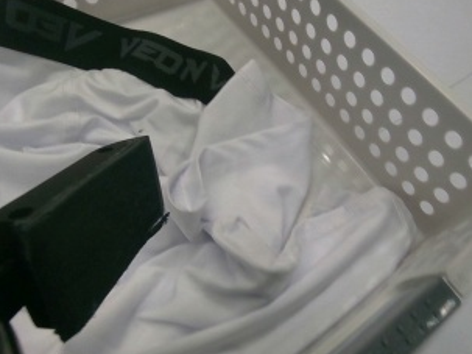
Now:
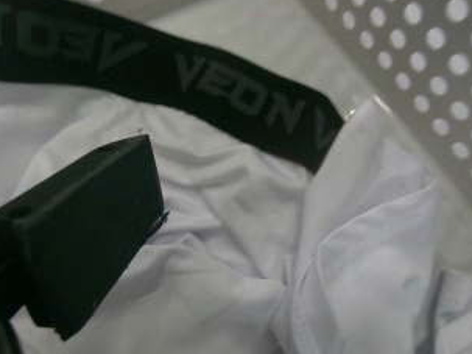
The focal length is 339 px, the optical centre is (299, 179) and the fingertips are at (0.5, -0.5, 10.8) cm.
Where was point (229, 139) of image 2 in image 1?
[150, 86]
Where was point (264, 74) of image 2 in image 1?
[180, 47]
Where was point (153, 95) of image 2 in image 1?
[102, 64]
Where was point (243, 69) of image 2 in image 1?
[166, 44]
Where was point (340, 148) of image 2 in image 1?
[227, 90]
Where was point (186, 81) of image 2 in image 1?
[124, 52]
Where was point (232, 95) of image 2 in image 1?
[156, 60]
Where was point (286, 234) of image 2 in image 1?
[185, 147]
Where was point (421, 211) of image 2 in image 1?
[295, 137]
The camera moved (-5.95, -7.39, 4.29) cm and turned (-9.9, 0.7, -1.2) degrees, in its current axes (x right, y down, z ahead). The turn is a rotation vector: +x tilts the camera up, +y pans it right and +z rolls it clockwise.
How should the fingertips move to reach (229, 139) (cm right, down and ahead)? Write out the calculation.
Same point in image 1: (150, 86)
Lens distortion: small
Without the rotation = (150, 86) rotated by (9.9, -0.7, 1.2) degrees = (138, 15)
Shift in y = 15 - 139 = -124 px
Pixels from centre = 15 - 179 = -164 px
Depth = (focal length * move down - pixels from centre * move ahead) / shift = (339 * (-7.39) - (-164) * 4.29) / (-124) = (-2505.21 - (-703.56)) / (-124) = -1801.65 / (-124) = 14.5 cm
Right of the camera = (x - centre x) * depth / focal length = (229 - 299) * 14.5 / 339 = -3.0 cm
Down from the camera = (y - centre y) * depth / focal length = (139 - 179) * 14.5 / 339 = -1.7 cm
From the fingertips = (right, down, depth) - fingertips = (-3.0, -1.7, 14.5) - (0.5, -0.5, 10.8) = (-3.5, -1.2, 3.7) cm
Would closing now pinch that exact spot? no
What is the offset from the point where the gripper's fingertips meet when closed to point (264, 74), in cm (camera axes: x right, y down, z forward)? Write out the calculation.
Same point in image 1: (180, 47)
Lens distortion: small
Without the rotation = (180, 47) rotated by (9.9, -0.7, 1.2) degrees = (168, -30)
Shift in y = -30 - 74 = -104 px
Pixels from centre = -30 - 179 = -209 px
Depth = (focal length * move down - pixels from centre * move ahead) / shift = (339 * (-7.39) - (-209) * 4.29) / (-104) = (-2505.21 - (-896.61)) / (-104) = -1608.6 / (-104) = 15.5 cm
Right of the camera = (x - centre x) * depth / focal length = (264 - 299) * 15.5 / 339 = -1.6 cm
Down from the camera = (y - centre y) * depth / focal length = (74 - 179) * 15.5 / 339 = -4.8 cm
From the fingertips = (right, down, depth) - fingertips = (-1.6, -4.8, 15.5) - (0.5, -0.5, 10.8) = (-2.1, -4.3, 4.7) cm
Would closing now pinch that exact spot? no
